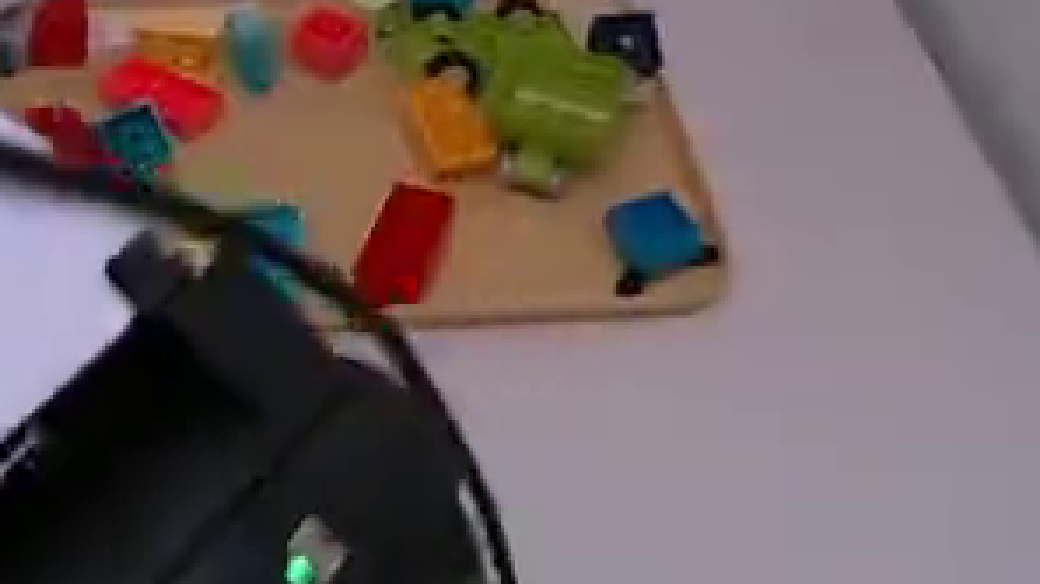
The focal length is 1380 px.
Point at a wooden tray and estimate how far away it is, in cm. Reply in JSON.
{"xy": [316, 145], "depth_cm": 72.4}
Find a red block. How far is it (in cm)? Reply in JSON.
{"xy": [400, 250], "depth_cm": 63.9}
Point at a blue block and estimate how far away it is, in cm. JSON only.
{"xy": [253, 36], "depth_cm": 75.2}
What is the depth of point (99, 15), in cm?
79.3
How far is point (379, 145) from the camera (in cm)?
72.7
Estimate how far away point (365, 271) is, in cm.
63.0
